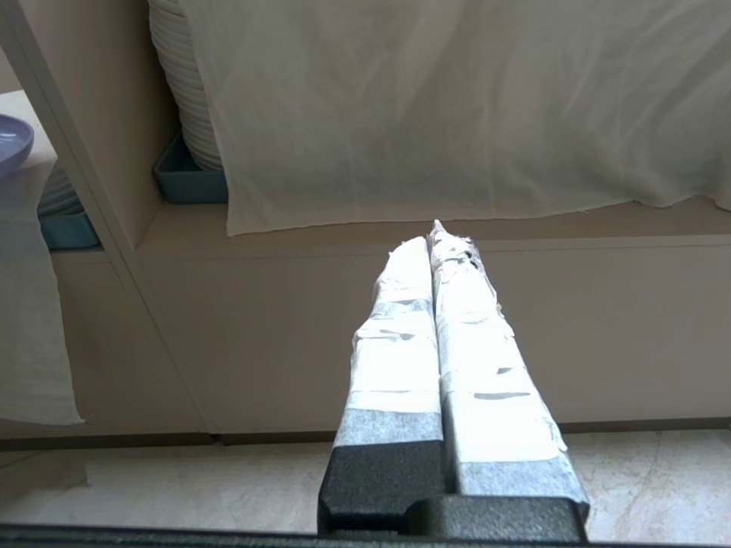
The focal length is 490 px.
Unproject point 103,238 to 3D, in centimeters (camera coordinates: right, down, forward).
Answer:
(-26.2, -3.5, 50.5)

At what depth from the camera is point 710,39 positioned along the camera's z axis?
0.450m

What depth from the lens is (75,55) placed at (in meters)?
0.432

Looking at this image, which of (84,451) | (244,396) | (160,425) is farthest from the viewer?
(84,451)

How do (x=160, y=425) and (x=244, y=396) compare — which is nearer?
(x=244, y=396)

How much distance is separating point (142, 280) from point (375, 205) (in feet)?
0.866

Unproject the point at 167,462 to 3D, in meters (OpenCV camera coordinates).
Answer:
(-0.302, 0.288, 0.758)

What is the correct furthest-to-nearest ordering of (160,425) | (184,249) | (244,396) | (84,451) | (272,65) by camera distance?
(84,451), (160,425), (244,396), (184,249), (272,65)

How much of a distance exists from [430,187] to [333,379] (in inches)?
11.11

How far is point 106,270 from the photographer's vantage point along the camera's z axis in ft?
1.743

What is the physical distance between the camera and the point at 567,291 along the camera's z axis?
537 millimetres

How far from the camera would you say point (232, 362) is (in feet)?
2.058

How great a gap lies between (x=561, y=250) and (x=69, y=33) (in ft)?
1.616

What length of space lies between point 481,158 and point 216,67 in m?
0.277

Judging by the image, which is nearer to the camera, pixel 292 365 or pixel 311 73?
pixel 311 73

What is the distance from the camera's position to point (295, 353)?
0.612 meters

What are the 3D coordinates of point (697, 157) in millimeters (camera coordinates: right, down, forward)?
(359, -125, 509)

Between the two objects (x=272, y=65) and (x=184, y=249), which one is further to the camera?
(x=184, y=249)

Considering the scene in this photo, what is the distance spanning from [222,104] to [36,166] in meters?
0.193

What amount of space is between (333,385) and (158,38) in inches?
17.59

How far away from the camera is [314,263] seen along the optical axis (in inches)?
20.50

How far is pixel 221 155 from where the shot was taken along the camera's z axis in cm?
52.9

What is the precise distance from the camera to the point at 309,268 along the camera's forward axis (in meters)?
0.524
